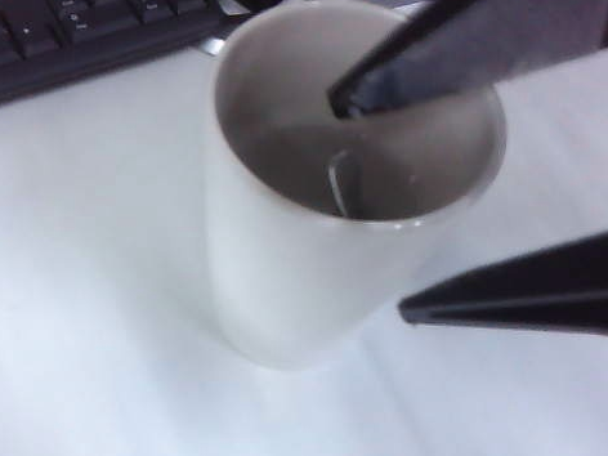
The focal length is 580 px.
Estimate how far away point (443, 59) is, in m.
0.13
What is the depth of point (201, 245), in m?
0.28
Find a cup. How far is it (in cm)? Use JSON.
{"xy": [370, 184], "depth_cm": 22.9}
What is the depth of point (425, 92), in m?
0.14
